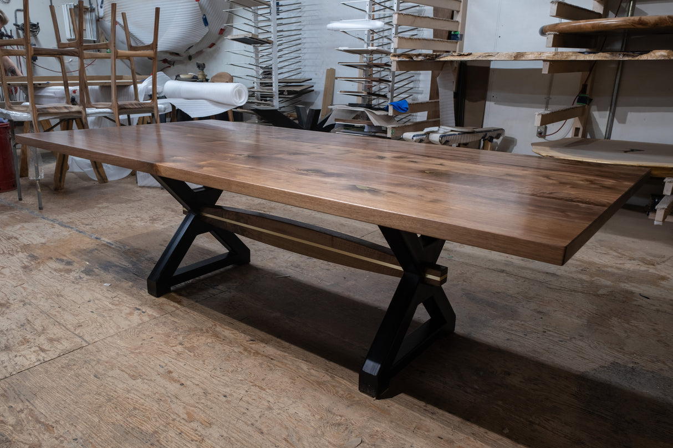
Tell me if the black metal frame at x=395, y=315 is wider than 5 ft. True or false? False.
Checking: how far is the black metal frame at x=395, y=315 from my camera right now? 9.3 ft.
